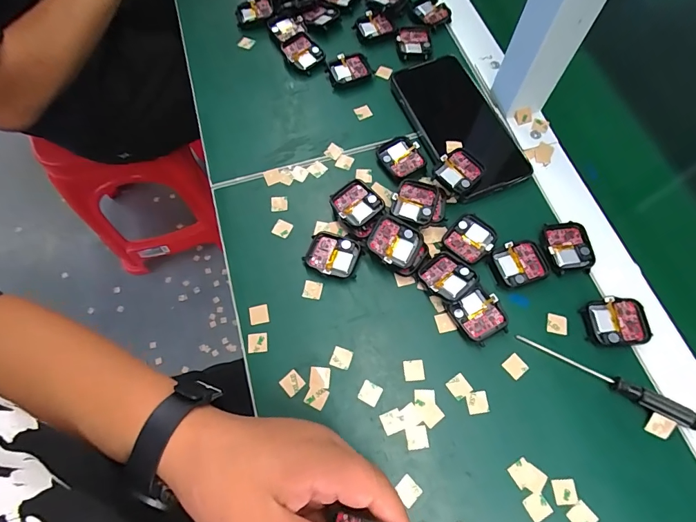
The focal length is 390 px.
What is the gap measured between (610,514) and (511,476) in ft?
0.219

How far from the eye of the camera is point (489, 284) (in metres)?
0.325

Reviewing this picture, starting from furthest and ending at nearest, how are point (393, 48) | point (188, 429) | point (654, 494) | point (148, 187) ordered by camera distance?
point (148, 187) > point (393, 48) > point (654, 494) > point (188, 429)

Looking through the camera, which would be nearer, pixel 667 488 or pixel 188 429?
pixel 188 429

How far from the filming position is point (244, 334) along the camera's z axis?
32.4 centimetres

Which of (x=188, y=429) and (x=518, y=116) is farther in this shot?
(x=518, y=116)

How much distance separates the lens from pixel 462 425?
294 millimetres

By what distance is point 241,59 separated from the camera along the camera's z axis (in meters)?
0.467

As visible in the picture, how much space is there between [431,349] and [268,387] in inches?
5.22

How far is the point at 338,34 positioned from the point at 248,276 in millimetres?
298

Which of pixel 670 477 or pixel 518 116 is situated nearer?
pixel 670 477

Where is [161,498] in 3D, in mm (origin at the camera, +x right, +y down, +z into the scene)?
(-112, 143, 236)

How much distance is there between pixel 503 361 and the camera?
31.0 centimetres

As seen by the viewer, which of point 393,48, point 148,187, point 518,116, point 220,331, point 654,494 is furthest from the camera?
point 148,187

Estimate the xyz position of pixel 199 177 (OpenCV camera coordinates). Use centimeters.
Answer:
(-32.7, -18.3, 86.3)

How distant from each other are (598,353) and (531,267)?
0.271ft

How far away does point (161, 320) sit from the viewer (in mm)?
1066

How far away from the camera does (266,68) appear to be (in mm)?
443

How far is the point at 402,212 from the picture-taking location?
34.5 centimetres

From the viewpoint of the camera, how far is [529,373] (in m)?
0.307

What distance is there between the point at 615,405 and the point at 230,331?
921 mm

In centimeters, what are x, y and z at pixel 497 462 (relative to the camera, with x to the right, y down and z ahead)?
(10.8, 14.5, 28.4)

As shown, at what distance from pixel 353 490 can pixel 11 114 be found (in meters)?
0.558
